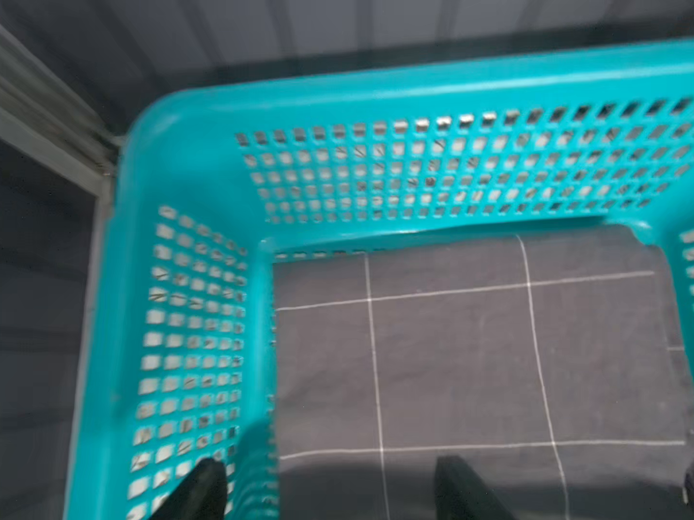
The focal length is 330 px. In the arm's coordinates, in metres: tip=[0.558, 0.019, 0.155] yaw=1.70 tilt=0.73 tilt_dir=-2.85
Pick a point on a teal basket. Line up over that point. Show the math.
Teal basket: at (643, 137)
Spot straight below the gripper: (350, 421)
Gap right in the image ≈ 0.155 m
Gap up in the image ≈ 0.136 m
Image right, in the arm's axes = (cos(yaw), sin(yaw)) = (cos(1.70), sin(1.70)) = (-0.129, 0.992)
Image up, in the arm's axes = (-sin(yaw), cos(yaw)) = (-0.992, -0.129)
Move = gap right × image right + gap up × image up = 0.155 × (-0.129, 0.992) + 0.136 × (-0.992, -0.129) = (-0.155, 0.136) m
New position = tip + move = (0.558, 0.019) + (-0.155, 0.136) = (0.403, 0.155) m
Distance to move = √((-0.155)² + 0.136²) = 0.206 m
Lined up to begin with (within 0.02 m)? 0.206 ≥ 0.02, so no
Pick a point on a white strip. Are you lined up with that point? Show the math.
White strip: at (517, 236)
Spot straight below the gripper: (350, 421)
Gap right in the image ≈ 0.113 m
Gap up in the image ≈ 0.109 m
Image right, in the arm's axes = (cos(yaw), sin(yaw)) = (cos(1.70), sin(1.70)) = (-0.129, 0.992)
Image up, in the arm's axes = (-sin(yaw), cos(yaw)) = (-0.992, -0.129)
Move = gap right × image right + gap up × image up = 0.113 × (-0.129, 0.992) + 0.109 × (-0.992, -0.129) = (-0.123, 0.098) m
New position = tip + move = (0.558, 0.019) + (-0.123, 0.098) = (0.435, 0.117) m
Distance to move = √((-0.123)² + 0.098²) = 0.157 m
Lined up (within 0.02 m)? 0.157 ≥ 0.02, so no
